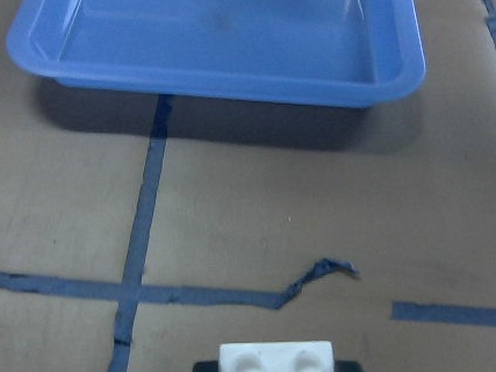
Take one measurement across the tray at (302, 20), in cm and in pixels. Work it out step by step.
Physical size ≈ 26.2 cm
Opposite edges: (16, 15), (415, 15)
Apparent size = 415 - 16 = 399 px
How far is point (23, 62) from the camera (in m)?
0.325
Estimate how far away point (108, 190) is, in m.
0.312
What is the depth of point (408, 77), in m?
0.326
